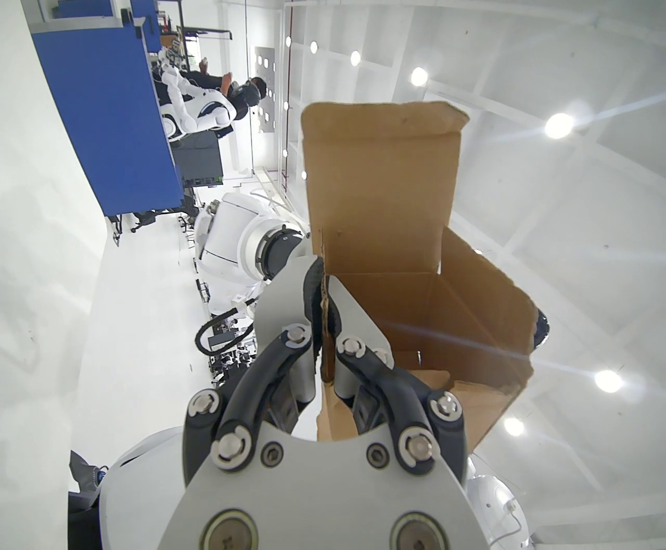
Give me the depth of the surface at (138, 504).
0.319 metres.

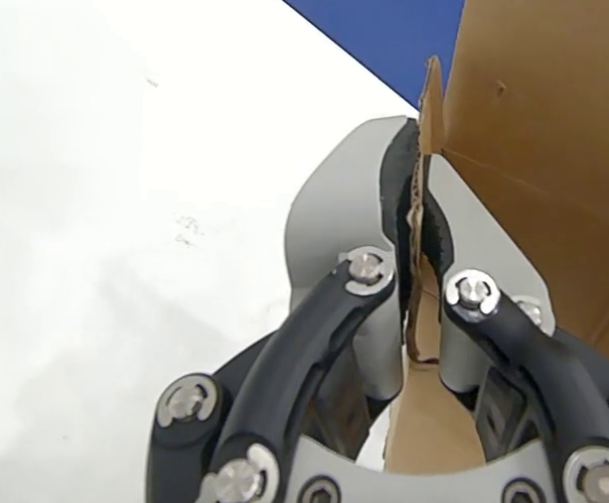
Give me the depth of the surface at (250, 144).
0.422 metres.

